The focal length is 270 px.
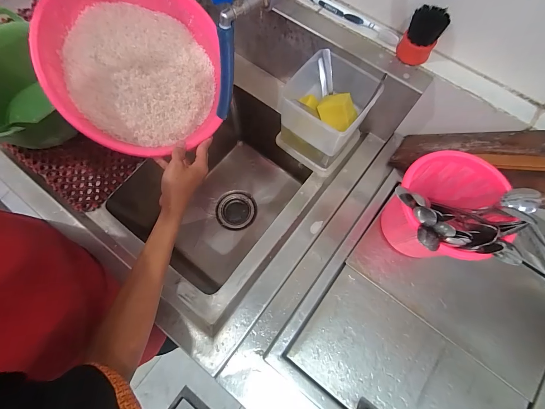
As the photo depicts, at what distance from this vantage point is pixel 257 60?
642 mm

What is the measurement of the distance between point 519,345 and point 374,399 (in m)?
0.261

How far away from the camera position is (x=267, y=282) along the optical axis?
499 millimetres

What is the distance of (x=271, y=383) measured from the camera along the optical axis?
0.437m

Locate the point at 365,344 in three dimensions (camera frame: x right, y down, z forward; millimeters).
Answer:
(156, 235, 456)

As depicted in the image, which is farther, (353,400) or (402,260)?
(402,260)

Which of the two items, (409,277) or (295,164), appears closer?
(409,277)

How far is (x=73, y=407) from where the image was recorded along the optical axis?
21.8cm

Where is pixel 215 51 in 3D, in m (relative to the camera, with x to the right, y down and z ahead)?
(-0.110, -0.296, 0.524)

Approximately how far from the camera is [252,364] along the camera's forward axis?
1.476 ft

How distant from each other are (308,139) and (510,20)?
0.331 metres

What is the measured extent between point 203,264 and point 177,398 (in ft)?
2.501

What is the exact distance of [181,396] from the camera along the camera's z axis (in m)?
1.115

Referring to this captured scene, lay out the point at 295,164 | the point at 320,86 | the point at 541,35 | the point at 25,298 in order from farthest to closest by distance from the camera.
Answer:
the point at 295,164 → the point at 320,86 → the point at 541,35 → the point at 25,298

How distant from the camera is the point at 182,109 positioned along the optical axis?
1.690 feet

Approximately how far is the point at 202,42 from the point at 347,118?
12.18 inches

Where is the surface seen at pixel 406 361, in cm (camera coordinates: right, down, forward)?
(22.1, 26.0, 44.7)

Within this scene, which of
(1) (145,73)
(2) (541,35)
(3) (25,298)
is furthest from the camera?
(1) (145,73)

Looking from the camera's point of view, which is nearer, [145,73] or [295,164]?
[145,73]

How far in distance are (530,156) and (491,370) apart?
0.346 meters

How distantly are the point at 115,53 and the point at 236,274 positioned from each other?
1.465 ft

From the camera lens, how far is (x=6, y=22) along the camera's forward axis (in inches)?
21.33

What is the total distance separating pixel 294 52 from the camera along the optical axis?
539mm
